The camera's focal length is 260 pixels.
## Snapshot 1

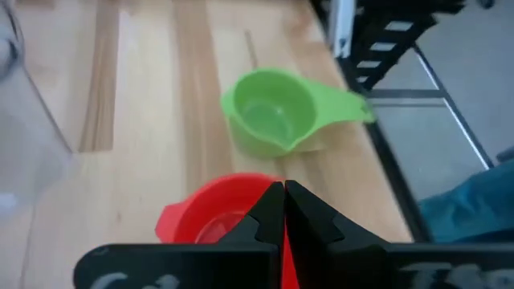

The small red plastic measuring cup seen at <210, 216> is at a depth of 158 millimetres.
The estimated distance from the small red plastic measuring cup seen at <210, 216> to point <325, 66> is 225 millimetres.
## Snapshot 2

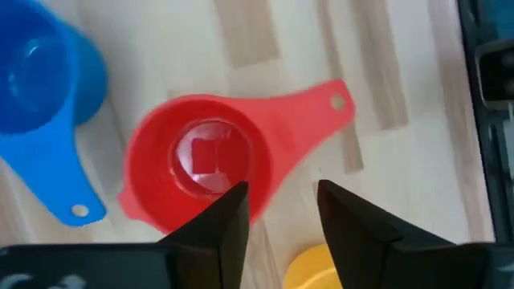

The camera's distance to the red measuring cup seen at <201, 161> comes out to 197 millimetres.
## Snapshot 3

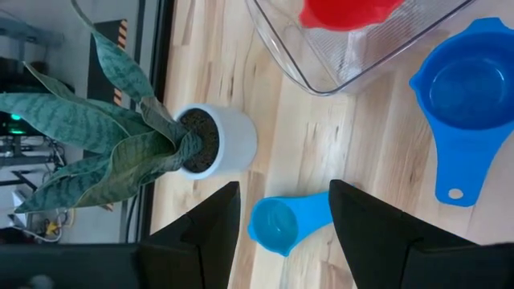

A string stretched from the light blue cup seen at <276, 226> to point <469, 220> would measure 199 millimetres.
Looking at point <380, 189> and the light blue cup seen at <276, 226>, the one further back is the light blue cup seen at <276, 226>.
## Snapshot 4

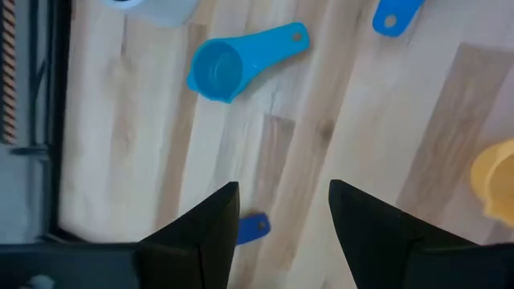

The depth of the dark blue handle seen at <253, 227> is 331 millimetres.
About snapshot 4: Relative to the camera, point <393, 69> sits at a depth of 264 millimetres.
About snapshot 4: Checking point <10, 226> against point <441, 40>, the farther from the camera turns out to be point <10, 226>.
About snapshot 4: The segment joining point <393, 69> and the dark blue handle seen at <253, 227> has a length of 242 millimetres.
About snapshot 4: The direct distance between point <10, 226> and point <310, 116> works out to 559 millimetres.
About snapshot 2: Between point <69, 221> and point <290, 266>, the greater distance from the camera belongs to point <290, 266>.
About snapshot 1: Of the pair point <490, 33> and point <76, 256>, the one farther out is point <490, 33>.
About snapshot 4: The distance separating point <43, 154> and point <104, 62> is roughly 190 millimetres.
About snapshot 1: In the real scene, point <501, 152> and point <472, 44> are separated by 1095 millimetres, point to point.
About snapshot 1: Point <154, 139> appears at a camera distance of 208 millimetres.
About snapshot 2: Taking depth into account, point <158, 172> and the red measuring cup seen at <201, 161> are 34 millimetres apart.
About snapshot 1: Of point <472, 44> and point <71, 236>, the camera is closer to point <71, 236>.
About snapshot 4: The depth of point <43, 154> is 416 millimetres.
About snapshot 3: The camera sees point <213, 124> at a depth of 309 millimetres.
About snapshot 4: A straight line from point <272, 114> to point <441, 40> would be 184 millimetres long.
